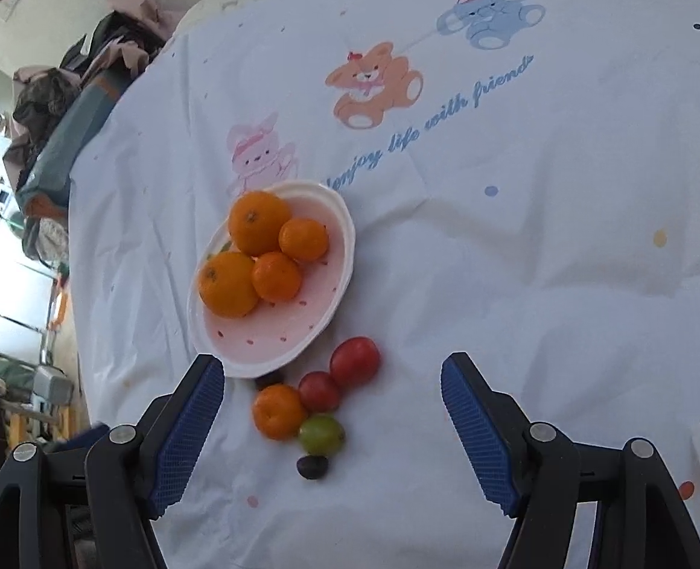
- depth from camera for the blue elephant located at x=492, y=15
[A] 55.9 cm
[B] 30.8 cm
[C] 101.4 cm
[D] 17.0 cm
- [B] 30.8 cm
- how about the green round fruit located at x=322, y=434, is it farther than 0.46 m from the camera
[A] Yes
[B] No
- [B] No
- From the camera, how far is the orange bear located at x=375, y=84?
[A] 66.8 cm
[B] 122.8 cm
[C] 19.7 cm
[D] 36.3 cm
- [D] 36.3 cm
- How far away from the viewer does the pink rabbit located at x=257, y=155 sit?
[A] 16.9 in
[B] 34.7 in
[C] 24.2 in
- [A] 16.9 in
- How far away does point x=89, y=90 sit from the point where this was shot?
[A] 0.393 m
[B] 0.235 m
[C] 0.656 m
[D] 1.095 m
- [C] 0.656 m
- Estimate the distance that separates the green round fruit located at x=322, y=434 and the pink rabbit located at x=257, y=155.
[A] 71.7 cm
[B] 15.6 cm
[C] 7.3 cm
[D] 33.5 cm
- [D] 33.5 cm
